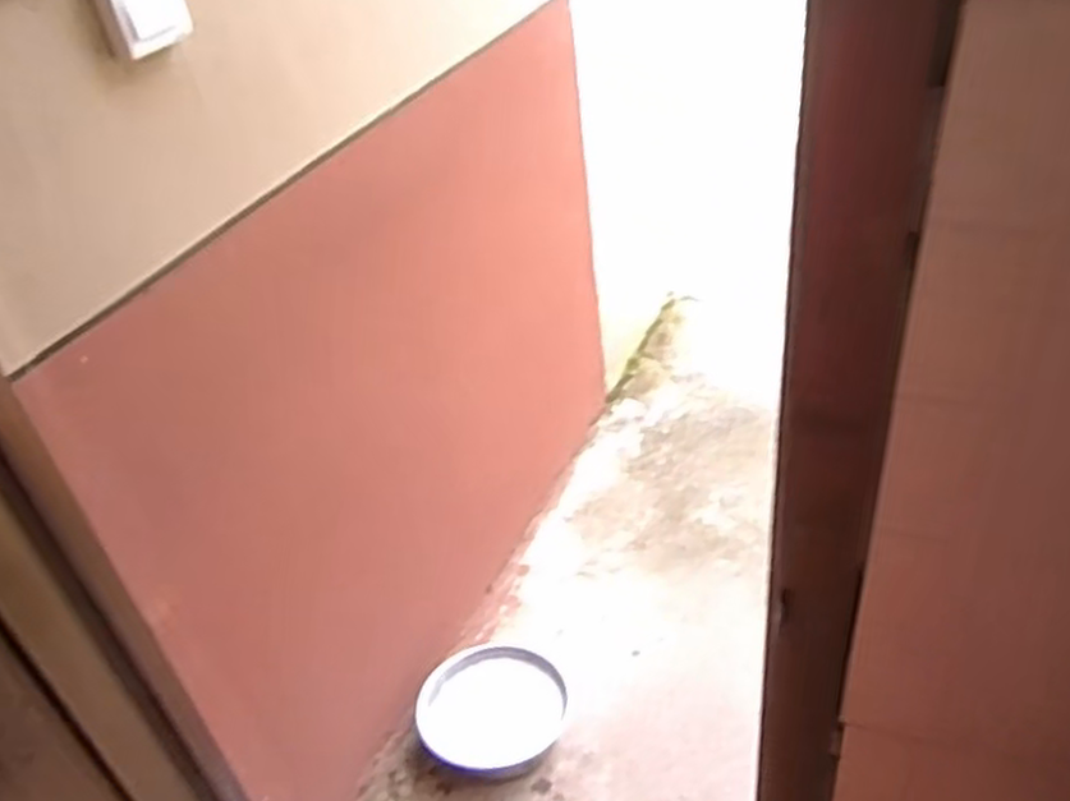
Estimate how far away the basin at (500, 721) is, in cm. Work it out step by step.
Endpoints: (413, 712), (566, 712)
Physical size ~ 28.9 cm
Apparent size = 566 - 413 = 153 px
Focal length ~ 950 px
Depth = focal length * physical size / apparent size = 950 * 28.9 / 153 = 179.4 cm
